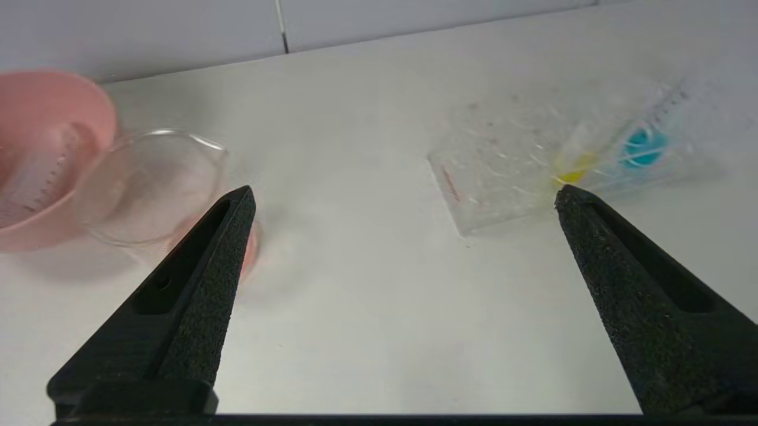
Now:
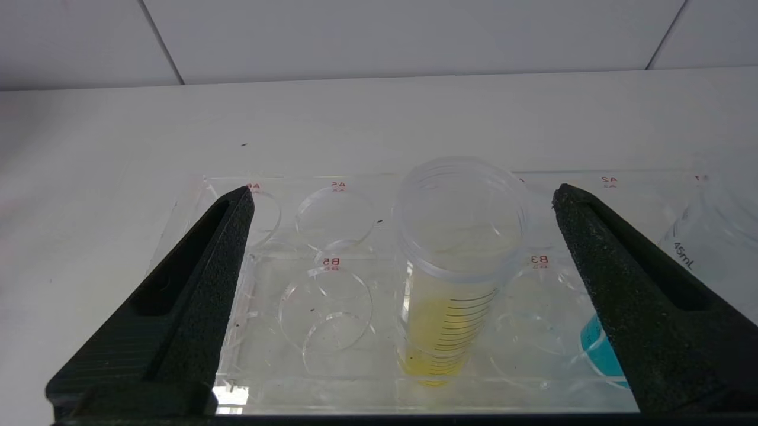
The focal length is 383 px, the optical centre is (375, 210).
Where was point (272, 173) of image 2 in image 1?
[405, 108]
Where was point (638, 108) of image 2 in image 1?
[602, 31]
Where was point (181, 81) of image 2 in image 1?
[287, 50]
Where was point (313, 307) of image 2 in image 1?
[480, 178]
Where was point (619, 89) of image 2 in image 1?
[588, 19]
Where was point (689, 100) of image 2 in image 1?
[627, 22]
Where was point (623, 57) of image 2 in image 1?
out of view
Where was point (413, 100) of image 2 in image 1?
[468, 44]
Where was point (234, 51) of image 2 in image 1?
[337, 22]
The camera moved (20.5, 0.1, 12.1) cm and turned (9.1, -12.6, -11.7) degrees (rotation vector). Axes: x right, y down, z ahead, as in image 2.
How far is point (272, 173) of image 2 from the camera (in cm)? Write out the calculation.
In image 1: (405, 108)
Lens distortion: small
Without the rotation = (405, 108) rotated by (-9.1, 12.6, 11.7) degrees = (505, 185)
Parallax in x = 505 − 272 = 233 px
Pixels from centre = 505 − 375 = 130 px
Depth = (focal length × move right − pixels from centre × move ahead) ÷ parallax = (383 × 20.5 − 130 × 12.1) ÷ 233 = (7851.5 − 1573) ÷ 233 = 6278.5 ÷ 233 = 26.9 cm
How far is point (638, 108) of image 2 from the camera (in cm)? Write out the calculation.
In image 1: (602, 31)
Lens distortion: small
Without the rotation = (602, 31) rotated by (-9.1, 12.6, 11.7) degrees = (749, 139)
Parallax in x = 749 − 638 = 111 px
Pixels from centre = 749 − 375 = 374 px
Depth = (focal length × move right − pixels from centre × move ahead) ÷ parallax = (383 × 20.5 − 374 × 12.1) ÷ 111 = (7851.5 − 4525.4) ÷ 111 = 3326.1 ÷ 111 = 30.0 cm
